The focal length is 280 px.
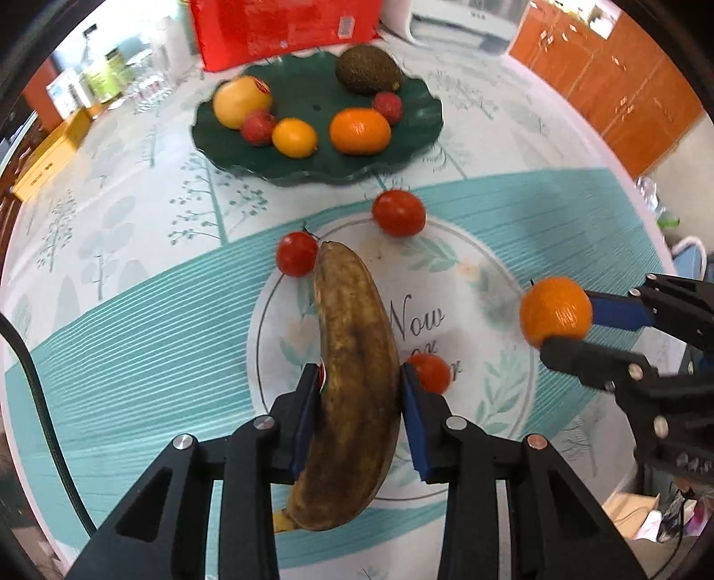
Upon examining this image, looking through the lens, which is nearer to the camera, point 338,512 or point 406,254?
point 338,512

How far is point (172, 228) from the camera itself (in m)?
0.177

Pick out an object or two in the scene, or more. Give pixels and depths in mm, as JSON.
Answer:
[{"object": "brown overripe banana", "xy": [352, 379], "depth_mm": 98}]

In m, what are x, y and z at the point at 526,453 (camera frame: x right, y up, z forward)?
(0.051, -0.045, 0.061)

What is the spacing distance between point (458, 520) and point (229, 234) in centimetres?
20.2

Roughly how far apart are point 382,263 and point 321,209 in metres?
0.060

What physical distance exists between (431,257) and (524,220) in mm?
112

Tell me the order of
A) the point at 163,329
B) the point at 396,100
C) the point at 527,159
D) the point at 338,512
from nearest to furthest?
the point at 338,512
the point at 163,329
the point at 396,100
the point at 527,159

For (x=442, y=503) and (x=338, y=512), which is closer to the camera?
(x=338, y=512)

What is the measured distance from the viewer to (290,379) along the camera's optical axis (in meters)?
0.155

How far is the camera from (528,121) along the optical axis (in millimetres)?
271

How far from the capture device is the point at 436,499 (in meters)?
0.138

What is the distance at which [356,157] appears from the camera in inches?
7.74

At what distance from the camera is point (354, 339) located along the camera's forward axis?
0.107 metres

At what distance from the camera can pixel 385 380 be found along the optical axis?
0.330 feet

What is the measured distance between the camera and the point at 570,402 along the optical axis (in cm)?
16.3

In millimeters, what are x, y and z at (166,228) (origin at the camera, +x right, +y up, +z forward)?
(-151, 59, 177)

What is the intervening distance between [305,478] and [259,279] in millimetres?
125
